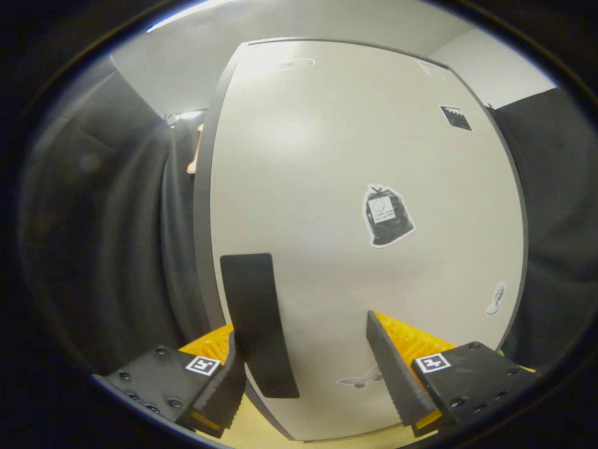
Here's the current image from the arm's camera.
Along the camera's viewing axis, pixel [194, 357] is 7 centimetres out.
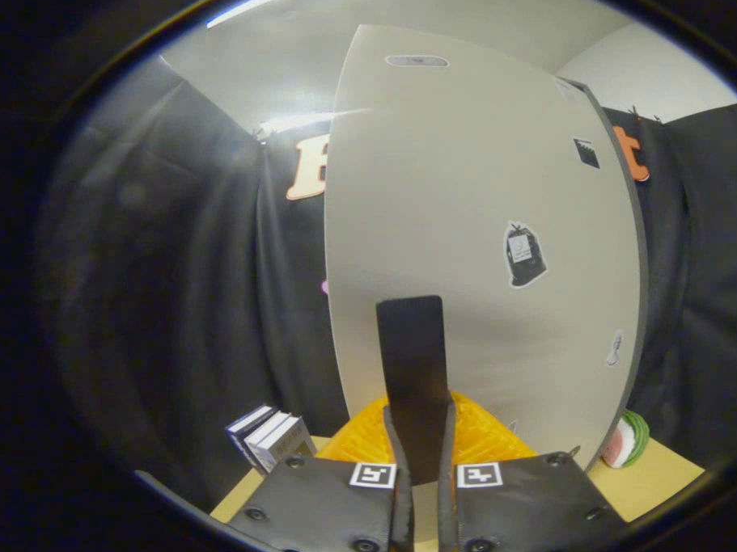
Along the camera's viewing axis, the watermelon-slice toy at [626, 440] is 26 centimetres out.
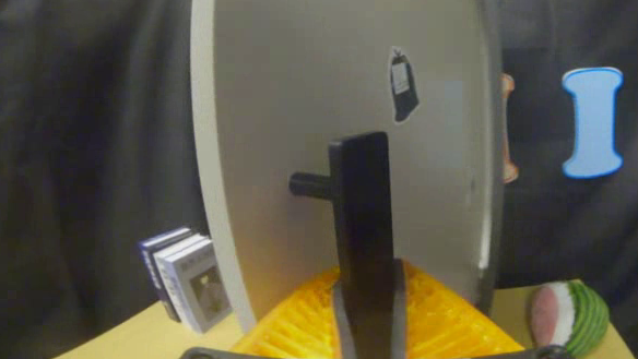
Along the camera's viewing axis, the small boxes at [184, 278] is 73 centimetres out.
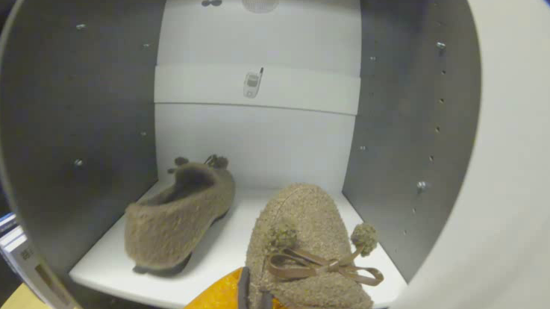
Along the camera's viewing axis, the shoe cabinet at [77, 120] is 18 centimetres out.
